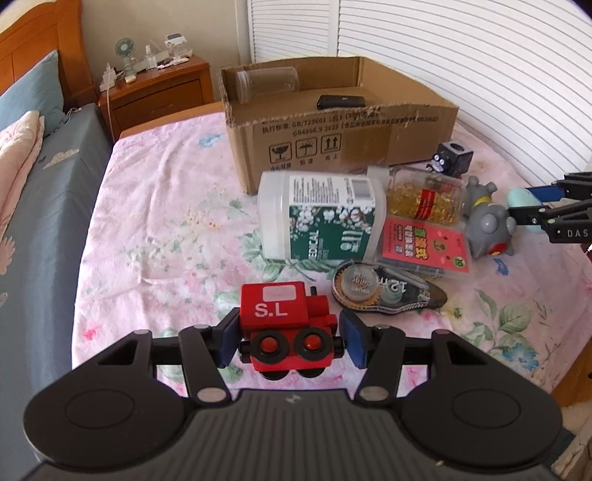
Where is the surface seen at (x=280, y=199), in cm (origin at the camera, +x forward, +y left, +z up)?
(16.9, 0.8, 3.0)

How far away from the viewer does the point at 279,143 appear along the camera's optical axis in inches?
8.80

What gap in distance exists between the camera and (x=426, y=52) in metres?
0.452

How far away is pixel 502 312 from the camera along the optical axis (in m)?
0.174

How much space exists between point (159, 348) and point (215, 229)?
0.522ft

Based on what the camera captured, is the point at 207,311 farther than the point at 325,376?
Yes

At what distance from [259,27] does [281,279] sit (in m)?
1.407

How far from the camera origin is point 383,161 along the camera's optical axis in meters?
0.274

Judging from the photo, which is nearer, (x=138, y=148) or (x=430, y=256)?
(x=430, y=256)

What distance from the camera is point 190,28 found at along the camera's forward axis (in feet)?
3.282

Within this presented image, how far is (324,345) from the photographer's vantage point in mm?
120

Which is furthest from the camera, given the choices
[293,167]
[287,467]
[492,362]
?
[293,167]

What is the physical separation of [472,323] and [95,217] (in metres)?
0.381

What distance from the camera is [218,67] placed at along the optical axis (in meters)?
1.250

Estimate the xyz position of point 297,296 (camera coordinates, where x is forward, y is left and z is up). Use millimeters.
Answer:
(137, -2, -24)

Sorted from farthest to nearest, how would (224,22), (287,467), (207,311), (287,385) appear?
(224,22) > (207,311) > (287,385) > (287,467)

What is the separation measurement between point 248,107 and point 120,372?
386mm

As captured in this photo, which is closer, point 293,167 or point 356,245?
point 356,245

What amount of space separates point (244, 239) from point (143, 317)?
104 millimetres

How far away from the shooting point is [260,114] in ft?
1.131

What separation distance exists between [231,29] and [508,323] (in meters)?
1.641

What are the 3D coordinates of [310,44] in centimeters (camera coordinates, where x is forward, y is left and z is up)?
(80.4, -6.3, 74.6)

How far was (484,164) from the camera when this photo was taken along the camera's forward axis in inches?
11.64
